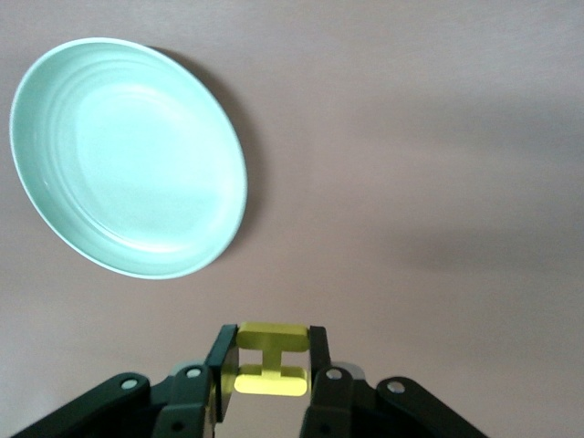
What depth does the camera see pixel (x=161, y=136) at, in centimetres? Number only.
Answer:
29.4
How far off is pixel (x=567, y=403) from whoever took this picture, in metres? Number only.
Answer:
0.365
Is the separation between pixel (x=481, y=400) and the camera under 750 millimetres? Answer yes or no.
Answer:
Yes
